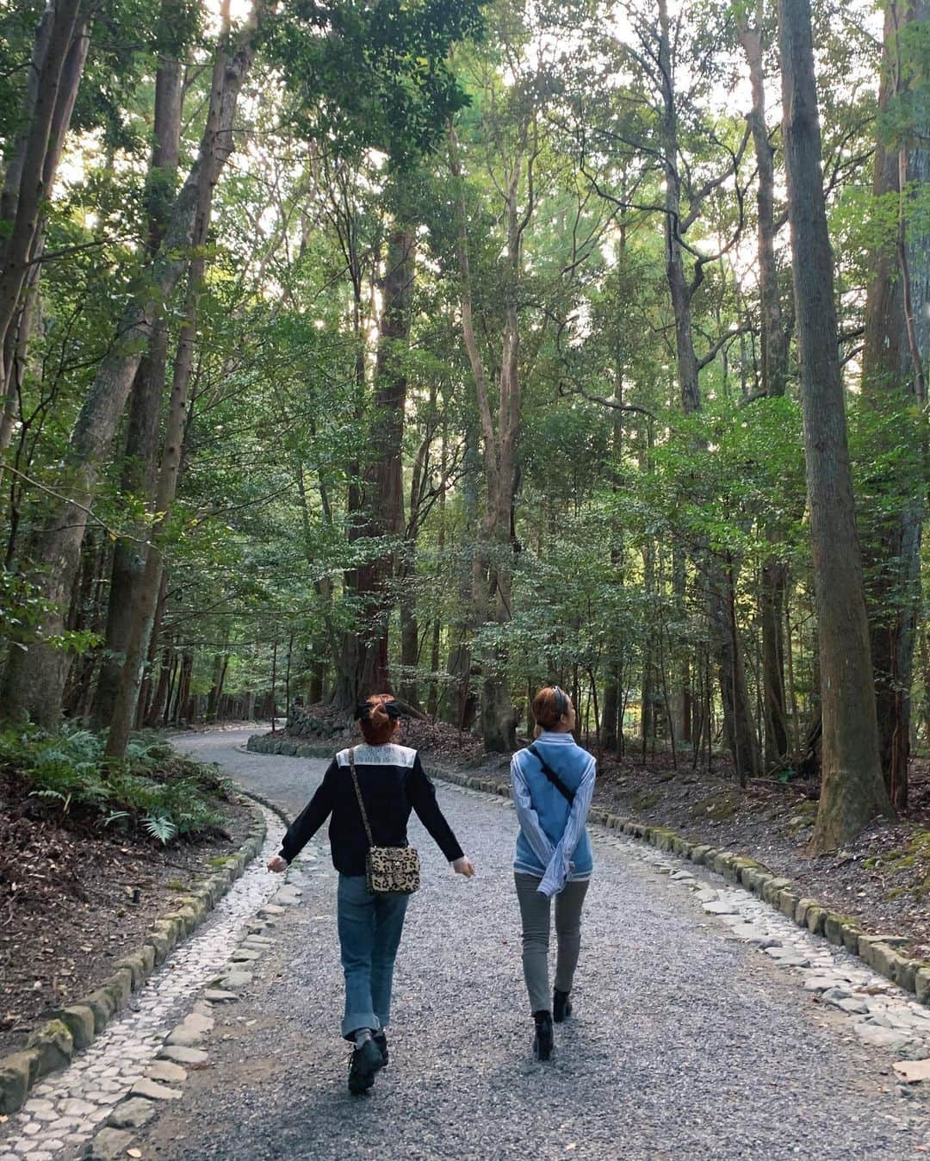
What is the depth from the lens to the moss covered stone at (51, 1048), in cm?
357.0
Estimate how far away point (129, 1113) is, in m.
3.158
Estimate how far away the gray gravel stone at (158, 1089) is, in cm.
336.1
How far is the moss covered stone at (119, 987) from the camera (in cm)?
436.7
